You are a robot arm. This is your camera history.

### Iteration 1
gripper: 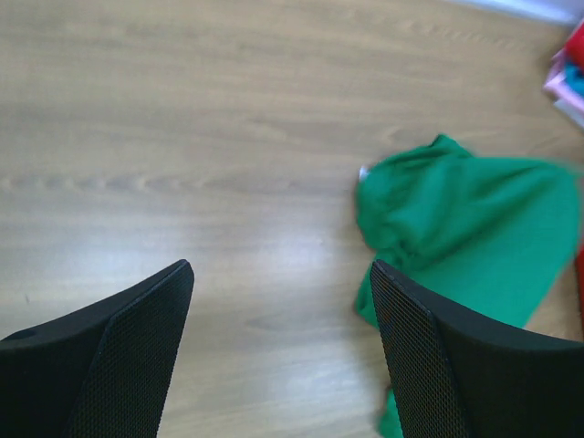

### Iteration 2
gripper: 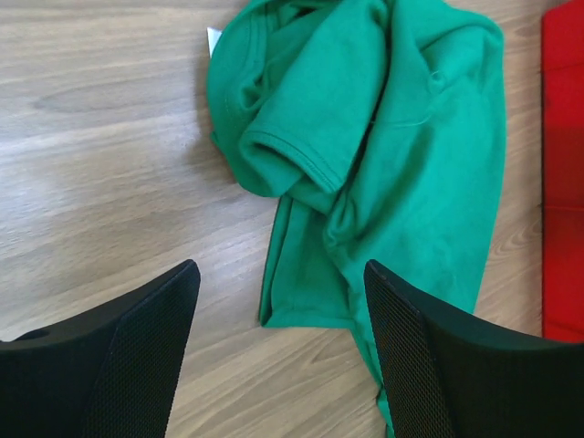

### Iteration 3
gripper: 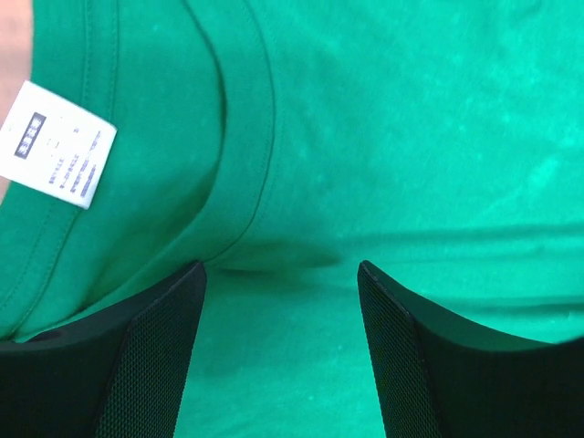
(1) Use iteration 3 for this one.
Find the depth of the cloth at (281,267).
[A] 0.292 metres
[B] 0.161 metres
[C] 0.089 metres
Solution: [B] 0.161 metres
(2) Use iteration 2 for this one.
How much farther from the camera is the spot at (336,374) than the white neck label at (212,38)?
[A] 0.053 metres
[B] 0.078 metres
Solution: [B] 0.078 metres
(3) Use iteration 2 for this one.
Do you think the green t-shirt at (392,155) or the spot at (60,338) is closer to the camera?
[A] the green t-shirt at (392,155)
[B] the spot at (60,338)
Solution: [B] the spot at (60,338)
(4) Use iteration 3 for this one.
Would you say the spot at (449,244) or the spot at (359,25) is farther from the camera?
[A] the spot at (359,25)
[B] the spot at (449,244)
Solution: [B] the spot at (449,244)
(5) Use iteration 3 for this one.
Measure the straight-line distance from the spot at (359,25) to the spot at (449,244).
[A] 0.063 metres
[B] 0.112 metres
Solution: [B] 0.112 metres
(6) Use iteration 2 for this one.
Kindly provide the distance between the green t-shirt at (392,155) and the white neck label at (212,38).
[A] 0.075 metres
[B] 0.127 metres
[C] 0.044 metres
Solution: [B] 0.127 metres
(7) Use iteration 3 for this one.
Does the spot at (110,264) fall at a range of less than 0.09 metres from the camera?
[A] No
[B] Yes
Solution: [A] No
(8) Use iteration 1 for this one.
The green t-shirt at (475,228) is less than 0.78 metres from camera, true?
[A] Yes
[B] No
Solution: [A] Yes
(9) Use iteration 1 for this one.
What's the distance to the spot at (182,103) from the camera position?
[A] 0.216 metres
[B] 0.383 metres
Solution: [B] 0.383 metres
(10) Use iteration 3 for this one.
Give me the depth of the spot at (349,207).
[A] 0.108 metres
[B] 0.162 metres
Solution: [B] 0.162 metres
